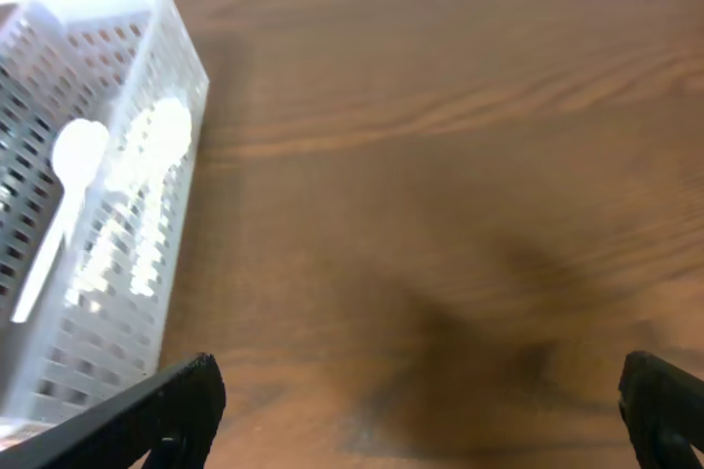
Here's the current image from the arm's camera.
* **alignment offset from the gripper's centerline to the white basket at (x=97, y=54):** 27.6 cm left / 6.2 cm up
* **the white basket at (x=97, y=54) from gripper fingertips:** 42.7 cm
